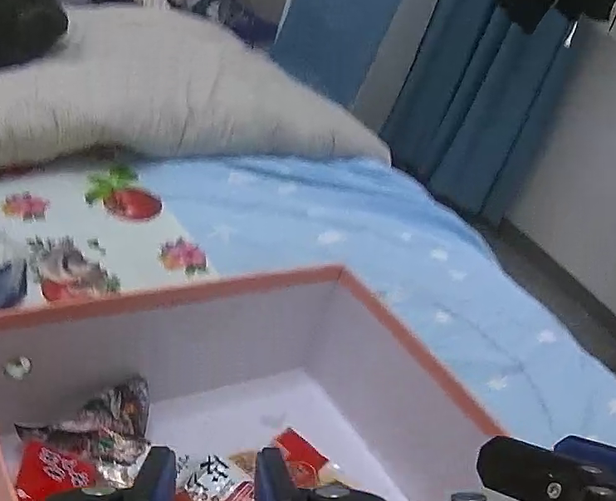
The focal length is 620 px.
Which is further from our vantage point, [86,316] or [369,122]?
[369,122]

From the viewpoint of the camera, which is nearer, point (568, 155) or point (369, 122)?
point (568, 155)

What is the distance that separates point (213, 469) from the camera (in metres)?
0.40

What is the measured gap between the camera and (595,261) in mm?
2203

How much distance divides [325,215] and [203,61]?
1.095 feet

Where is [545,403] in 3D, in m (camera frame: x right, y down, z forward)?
(0.276, 0.165, 0.660)

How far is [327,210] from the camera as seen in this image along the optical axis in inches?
33.07

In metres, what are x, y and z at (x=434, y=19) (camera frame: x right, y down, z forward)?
(0.524, -0.925, 2.345)

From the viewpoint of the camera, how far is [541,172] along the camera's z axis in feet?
7.61

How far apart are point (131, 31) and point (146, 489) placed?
1.03 meters

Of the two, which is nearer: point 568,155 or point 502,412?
point 502,412

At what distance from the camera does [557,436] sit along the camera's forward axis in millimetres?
616

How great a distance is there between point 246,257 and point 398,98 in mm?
2002

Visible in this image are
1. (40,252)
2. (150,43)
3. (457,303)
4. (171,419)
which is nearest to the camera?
(171,419)

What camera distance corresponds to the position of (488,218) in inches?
96.43

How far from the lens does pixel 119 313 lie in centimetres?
40.3

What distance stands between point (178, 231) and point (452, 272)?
1.232ft

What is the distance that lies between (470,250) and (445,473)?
532mm

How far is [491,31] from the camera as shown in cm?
220.1

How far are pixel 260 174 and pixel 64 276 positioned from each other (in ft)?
1.17

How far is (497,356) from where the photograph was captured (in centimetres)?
70.3

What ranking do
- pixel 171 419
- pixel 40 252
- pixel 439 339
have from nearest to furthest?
pixel 171 419
pixel 40 252
pixel 439 339

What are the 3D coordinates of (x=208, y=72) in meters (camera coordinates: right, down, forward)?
(-0.142, -0.268, 0.900)
